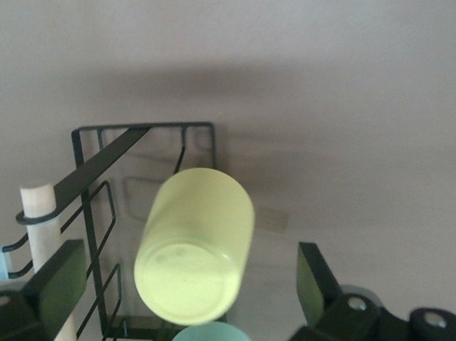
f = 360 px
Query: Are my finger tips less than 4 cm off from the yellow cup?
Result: Yes
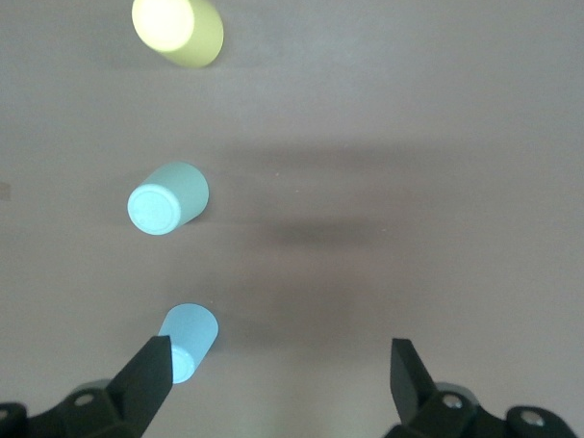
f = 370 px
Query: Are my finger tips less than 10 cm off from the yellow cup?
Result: No
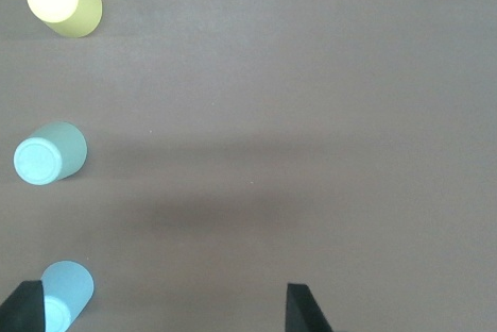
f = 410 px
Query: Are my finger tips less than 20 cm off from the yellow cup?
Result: No
